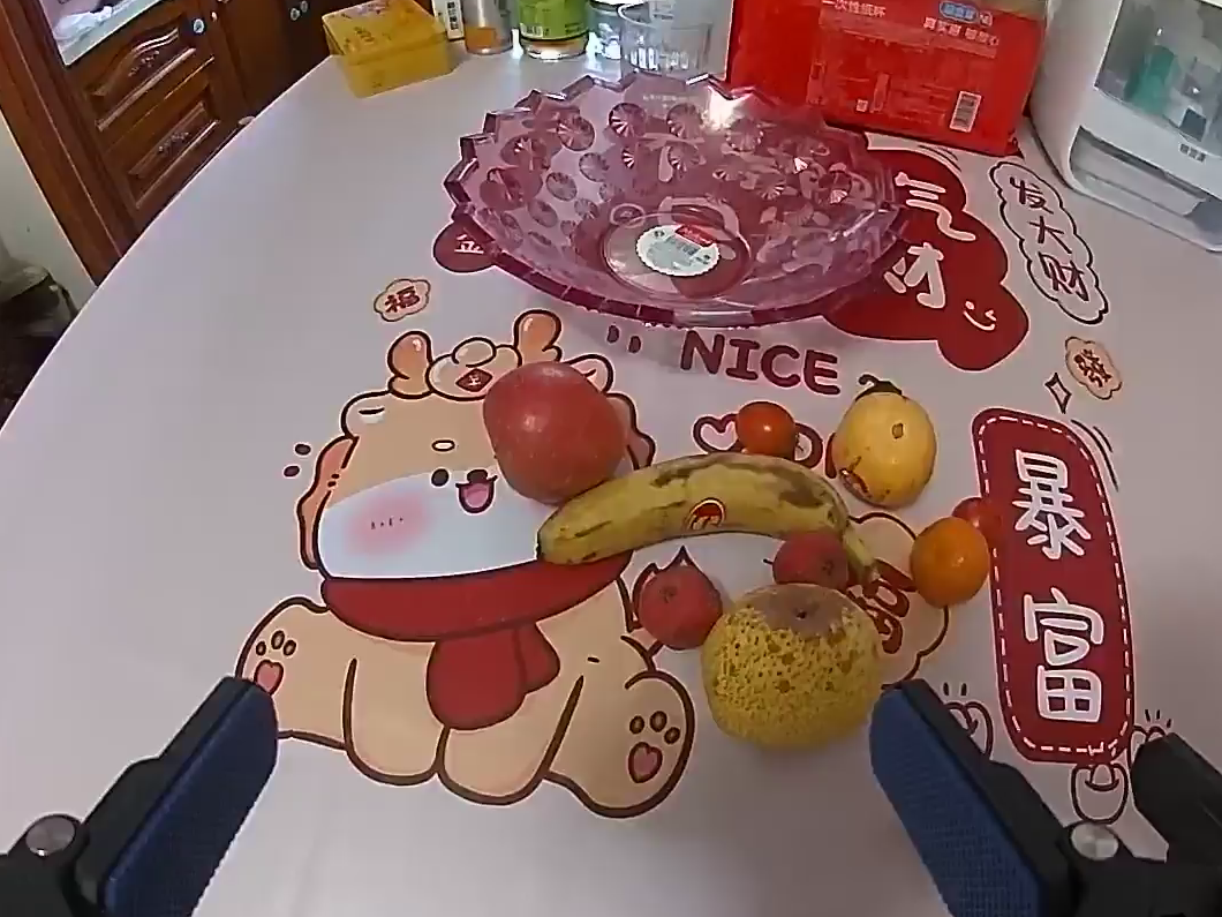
The span of the red apple near <553, 429> from edge to edge is five centimetres.
The red apple near <553, 429> is at a depth of thirty centimetres.
The 3D distance between the small orange near <950, 560> and the red apple near <553, 429> comes to nineteen centimetres.
